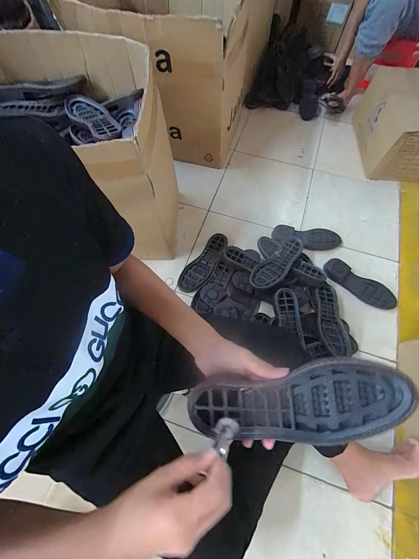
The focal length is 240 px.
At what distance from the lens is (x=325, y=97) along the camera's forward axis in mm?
1287

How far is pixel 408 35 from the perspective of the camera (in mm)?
1084

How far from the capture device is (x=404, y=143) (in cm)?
98.2

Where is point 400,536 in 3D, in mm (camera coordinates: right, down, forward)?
(511, 686, 652)

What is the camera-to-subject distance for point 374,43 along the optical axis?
3.448 feet

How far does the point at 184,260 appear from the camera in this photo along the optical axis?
3.123 feet

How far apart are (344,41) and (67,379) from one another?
1.887 meters

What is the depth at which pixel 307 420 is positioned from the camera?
1.041 ft

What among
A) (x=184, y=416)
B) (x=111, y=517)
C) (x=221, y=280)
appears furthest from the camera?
(x=221, y=280)

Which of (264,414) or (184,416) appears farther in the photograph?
(184,416)

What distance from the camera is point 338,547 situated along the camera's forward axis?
645 millimetres

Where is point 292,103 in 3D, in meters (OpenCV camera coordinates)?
(0.566, -1.209, 1.672)

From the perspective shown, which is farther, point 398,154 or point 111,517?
point 398,154

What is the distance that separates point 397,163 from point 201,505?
1.375 m

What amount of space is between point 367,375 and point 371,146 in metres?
1.321

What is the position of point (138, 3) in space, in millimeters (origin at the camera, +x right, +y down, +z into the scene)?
(-349, -1358, 1202)

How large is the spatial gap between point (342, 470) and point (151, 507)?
0.675m

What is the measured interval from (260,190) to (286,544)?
123.5cm

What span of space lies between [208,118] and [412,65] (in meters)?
1.034

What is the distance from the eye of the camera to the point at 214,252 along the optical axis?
958 mm

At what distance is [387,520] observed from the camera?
0.665 meters

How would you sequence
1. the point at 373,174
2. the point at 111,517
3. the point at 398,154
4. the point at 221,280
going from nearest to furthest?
the point at 111,517, the point at 221,280, the point at 398,154, the point at 373,174

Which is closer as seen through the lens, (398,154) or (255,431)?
(255,431)
